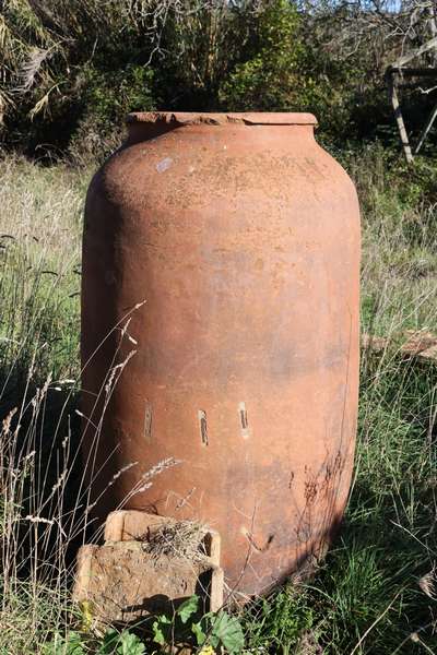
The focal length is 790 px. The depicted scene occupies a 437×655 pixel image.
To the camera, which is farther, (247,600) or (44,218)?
(44,218)

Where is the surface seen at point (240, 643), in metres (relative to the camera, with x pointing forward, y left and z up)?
(1.96, -0.06, -0.78)

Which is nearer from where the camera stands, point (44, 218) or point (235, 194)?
point (235, 194)

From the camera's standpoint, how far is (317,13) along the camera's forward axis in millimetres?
12242

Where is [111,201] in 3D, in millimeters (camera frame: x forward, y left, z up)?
(2244, 302, 358)

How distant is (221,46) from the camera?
1259 centimetres

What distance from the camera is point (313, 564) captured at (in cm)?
249

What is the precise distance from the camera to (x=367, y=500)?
2.78m

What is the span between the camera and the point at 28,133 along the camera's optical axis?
13891 millimetres

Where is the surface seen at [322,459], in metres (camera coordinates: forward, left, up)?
(2.38, -0.31, -0.40)

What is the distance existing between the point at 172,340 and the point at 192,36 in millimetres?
11240

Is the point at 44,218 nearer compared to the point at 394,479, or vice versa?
the point at 394,479

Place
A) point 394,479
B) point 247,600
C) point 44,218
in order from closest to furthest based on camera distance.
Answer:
point 247,600, point 394,479, point 44,218

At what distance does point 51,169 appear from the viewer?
10102 millimetres

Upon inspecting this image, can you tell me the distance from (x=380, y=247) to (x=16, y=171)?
5.16m

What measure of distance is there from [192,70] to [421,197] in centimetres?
509

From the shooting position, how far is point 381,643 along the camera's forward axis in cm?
226

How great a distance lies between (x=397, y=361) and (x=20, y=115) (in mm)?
11884

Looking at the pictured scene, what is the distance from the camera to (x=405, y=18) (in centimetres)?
1130

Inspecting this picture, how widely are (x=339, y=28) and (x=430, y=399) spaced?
33.5 ft

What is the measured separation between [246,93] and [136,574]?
10526 mm

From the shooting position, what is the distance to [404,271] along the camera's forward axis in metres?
4.92

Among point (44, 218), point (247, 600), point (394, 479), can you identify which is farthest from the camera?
point (44, 218)
